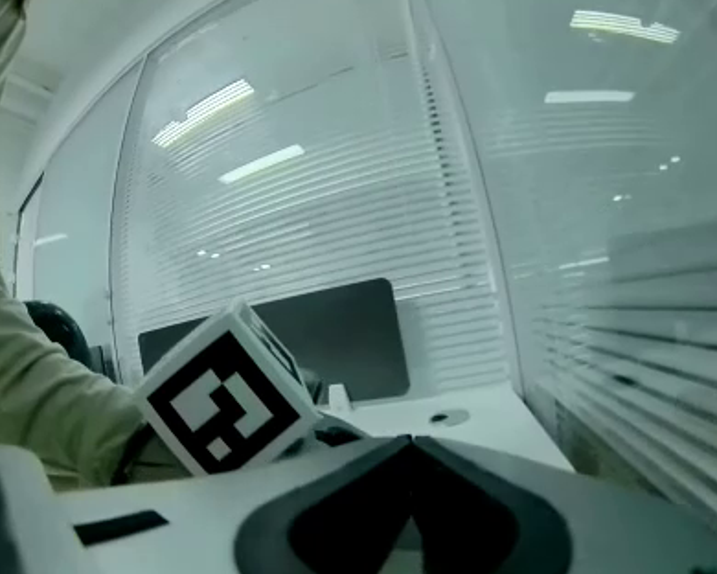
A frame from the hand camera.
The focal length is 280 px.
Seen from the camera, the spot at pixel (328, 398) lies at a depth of 584 millimeters.
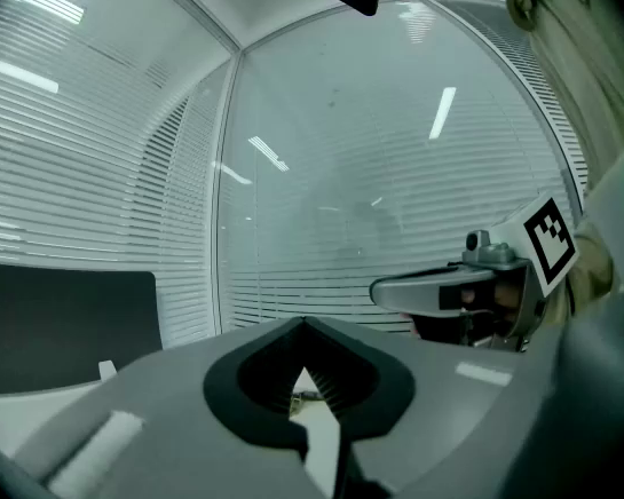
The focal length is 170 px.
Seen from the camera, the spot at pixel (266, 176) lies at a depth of 566 millimeters.
